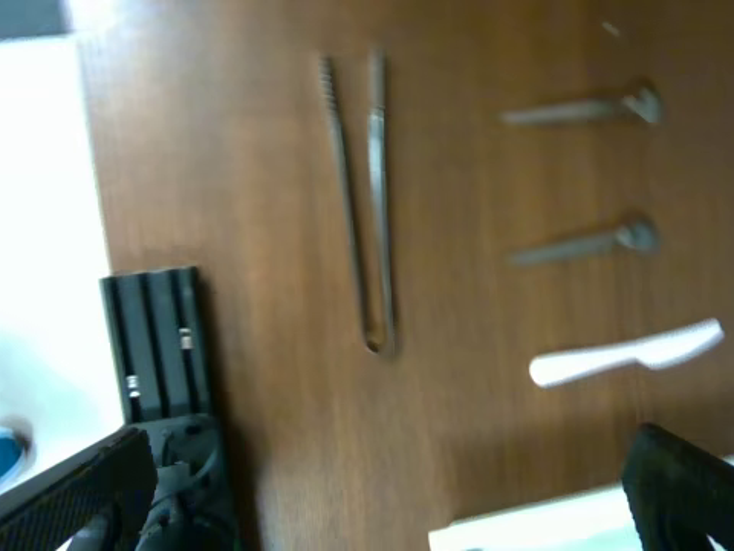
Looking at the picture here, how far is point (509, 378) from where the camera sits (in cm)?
39.6

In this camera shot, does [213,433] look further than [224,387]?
No

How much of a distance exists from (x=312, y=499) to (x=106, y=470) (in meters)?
0.335

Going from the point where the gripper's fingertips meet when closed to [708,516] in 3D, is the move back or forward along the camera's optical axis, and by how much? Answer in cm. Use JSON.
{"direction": "back", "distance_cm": 2.6}

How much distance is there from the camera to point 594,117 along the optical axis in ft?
1.276

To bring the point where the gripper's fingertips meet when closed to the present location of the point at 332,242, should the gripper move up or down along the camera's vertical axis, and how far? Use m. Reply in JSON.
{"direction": "up", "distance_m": 0.059}

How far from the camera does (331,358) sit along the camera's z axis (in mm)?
381

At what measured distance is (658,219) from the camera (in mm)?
400

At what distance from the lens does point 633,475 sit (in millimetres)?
91

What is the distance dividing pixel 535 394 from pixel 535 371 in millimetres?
19

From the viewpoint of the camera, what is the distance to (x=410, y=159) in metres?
0.377

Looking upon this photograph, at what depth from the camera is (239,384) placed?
0.375 metres

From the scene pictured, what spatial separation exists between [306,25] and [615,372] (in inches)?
14.46

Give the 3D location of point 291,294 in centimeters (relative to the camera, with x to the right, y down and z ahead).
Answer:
(-5.6, 1.4, 37.5)

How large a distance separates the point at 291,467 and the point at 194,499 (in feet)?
0.233

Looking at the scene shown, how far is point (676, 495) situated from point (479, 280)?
31.6 centimetres

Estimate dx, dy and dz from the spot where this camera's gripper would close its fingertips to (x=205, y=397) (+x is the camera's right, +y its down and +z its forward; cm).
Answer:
(-11.8, 5.2, 26.1)

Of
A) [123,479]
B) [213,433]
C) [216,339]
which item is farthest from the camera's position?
[216,339]

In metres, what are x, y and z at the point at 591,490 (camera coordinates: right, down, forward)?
(0.190, 0.183, 0.409)

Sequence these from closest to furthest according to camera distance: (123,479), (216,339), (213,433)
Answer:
(123,479), (213,433), (216,339)

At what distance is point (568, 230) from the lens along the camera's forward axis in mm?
392

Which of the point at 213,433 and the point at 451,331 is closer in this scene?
the point at 213,433

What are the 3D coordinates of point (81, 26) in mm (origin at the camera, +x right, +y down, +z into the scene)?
(-196, -171, 350)

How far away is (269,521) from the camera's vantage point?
1.259 feet

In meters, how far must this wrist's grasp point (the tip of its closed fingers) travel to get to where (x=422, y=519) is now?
0.344

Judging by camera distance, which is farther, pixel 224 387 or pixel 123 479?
pixel 224 387

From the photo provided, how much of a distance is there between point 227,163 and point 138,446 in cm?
29.9
